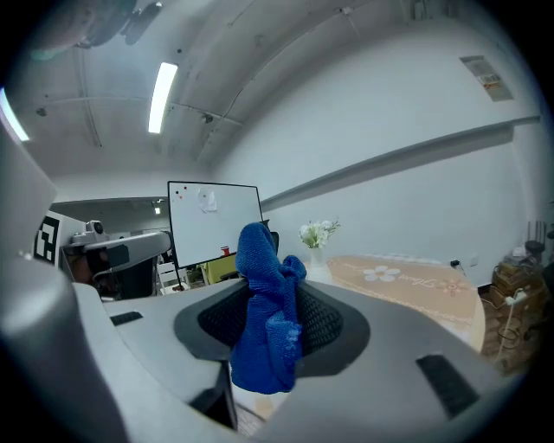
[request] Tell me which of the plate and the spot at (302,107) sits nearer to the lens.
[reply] No plate visible.
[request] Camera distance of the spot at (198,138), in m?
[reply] 2.4 metres.
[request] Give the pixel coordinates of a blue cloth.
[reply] (267,319)
